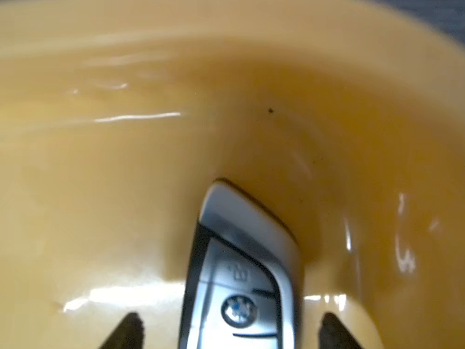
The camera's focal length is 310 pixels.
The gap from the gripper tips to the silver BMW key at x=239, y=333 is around 0.4 cm.
